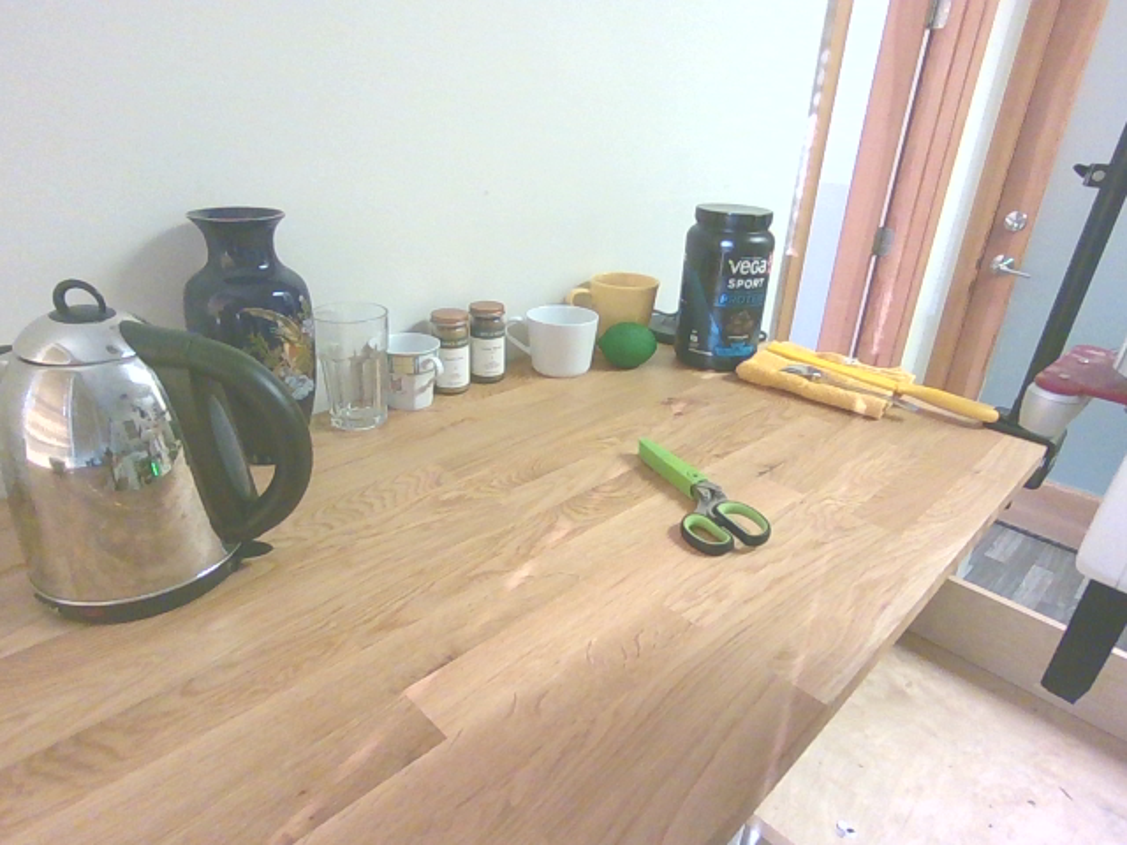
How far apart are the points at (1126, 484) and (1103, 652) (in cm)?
11.8
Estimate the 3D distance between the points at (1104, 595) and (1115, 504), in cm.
7.6
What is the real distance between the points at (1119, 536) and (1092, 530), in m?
0.010
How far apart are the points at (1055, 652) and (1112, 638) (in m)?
0.032
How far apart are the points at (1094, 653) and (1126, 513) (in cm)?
11.1
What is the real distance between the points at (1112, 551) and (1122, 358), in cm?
11.2
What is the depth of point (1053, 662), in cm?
38.4
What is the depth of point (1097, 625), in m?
0.358
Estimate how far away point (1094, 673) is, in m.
0.369
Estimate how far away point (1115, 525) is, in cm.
30.6
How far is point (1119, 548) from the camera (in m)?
0.306
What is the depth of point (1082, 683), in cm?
37.7
